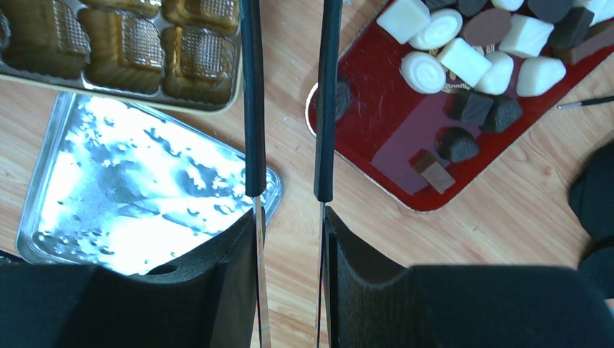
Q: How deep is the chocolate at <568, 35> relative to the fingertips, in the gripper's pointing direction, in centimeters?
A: 14.4 cm.
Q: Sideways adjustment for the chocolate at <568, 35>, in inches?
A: 7.9 in right.
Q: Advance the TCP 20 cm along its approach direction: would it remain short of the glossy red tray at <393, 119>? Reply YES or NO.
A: NO.
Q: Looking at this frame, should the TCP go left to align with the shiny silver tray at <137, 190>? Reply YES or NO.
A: YES.
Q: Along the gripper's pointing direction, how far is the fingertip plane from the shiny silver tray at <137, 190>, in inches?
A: 3.2 in.
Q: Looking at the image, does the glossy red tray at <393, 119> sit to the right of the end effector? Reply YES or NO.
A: YES.
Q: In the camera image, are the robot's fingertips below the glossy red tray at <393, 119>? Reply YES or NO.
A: YES.
